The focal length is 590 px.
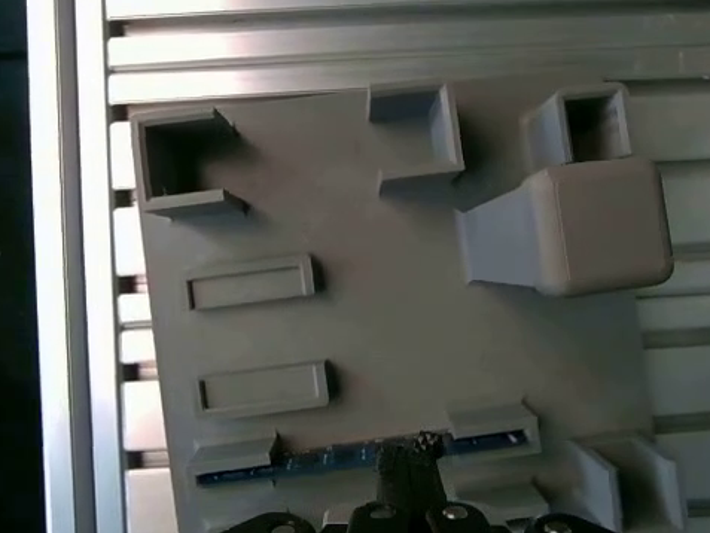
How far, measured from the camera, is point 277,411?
0.253 meters

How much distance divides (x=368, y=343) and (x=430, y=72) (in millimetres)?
128

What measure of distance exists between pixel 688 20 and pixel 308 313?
0.743ft

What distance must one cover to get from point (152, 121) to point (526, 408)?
19.8 centimetres

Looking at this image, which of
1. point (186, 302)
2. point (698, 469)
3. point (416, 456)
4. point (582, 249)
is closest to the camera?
point (582, 249)

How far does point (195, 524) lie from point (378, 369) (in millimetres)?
106

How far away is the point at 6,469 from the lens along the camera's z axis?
1082 mm

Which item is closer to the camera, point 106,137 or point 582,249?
point 582,249

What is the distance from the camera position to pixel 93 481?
27.3 cm

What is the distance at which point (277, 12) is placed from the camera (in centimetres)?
26.9

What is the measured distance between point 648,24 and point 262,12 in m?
0.182

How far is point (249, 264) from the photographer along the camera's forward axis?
0.827ft

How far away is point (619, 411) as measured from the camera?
0.870 feet

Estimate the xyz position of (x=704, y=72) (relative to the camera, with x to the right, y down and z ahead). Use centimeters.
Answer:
(16.6, -9.2, 27.0)

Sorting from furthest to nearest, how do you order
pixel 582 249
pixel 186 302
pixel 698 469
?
pixel 698 469, pixel 186 302, pixel 582 249

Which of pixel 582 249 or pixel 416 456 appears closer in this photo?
pixel 582 249

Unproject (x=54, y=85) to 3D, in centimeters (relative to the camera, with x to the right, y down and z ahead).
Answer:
(-13.8, -8.3, 27.0)

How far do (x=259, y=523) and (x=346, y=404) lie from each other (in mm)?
153

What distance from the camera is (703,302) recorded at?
0.892 ft

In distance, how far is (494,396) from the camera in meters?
0.265

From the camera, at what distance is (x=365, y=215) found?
0.262 metres

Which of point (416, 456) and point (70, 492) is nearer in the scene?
point (416, 456)

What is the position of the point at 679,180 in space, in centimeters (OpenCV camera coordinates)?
(15.3, -4.0, 27.1)
